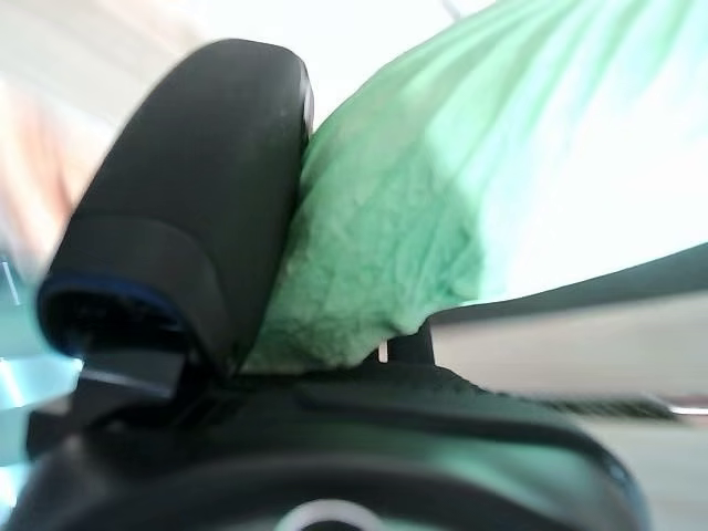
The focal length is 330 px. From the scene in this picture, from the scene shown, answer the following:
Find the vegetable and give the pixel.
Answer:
(441, 210)

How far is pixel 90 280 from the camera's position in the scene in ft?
0.159
